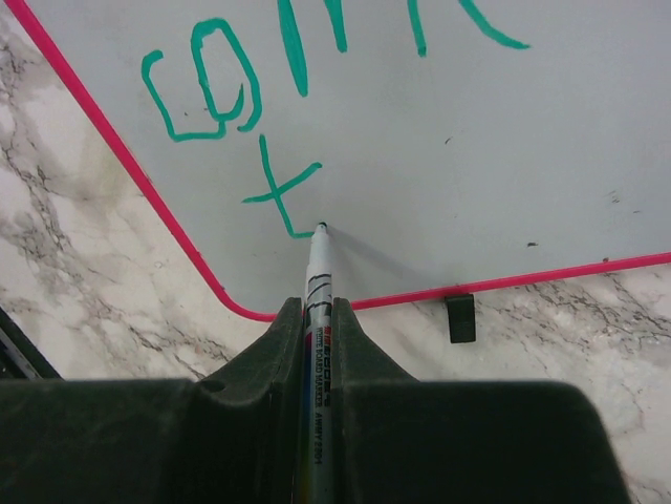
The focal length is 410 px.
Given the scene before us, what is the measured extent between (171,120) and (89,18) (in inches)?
1.56

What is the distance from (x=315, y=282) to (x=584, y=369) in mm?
160

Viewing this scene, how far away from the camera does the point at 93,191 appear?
0.301 m

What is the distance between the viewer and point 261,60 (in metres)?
0.142

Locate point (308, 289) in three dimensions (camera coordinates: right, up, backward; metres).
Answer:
(-0.010, -0.012, -0.146)

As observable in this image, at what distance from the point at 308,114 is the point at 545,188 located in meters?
0.101

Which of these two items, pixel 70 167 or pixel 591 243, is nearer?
pixel 591 243

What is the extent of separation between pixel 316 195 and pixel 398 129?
45mm

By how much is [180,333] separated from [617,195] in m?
0.257

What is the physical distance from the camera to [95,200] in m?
0.301

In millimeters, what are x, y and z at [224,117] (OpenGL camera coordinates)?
(-43, 52, -157)

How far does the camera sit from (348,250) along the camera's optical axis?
19.8 centimetres

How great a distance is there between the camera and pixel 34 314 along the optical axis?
1.013 ft

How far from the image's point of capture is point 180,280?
0.911 feet

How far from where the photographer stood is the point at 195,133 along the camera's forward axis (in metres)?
0.162

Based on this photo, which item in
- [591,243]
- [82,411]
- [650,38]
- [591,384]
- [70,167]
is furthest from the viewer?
[70,167]

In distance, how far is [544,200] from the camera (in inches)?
6.78

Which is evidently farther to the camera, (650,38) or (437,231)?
(437,231)

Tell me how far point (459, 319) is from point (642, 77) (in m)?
0.124

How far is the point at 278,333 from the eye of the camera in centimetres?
10.9

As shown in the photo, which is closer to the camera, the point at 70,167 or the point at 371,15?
the point at 371,15

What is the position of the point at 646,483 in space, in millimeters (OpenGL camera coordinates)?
(153, -114, -203)

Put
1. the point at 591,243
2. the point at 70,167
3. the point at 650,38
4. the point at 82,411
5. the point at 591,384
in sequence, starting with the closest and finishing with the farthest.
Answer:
the point at 82,411 < the point at 650,38 < the point at 591,243 < the point at 591,384 < the point at 70,167
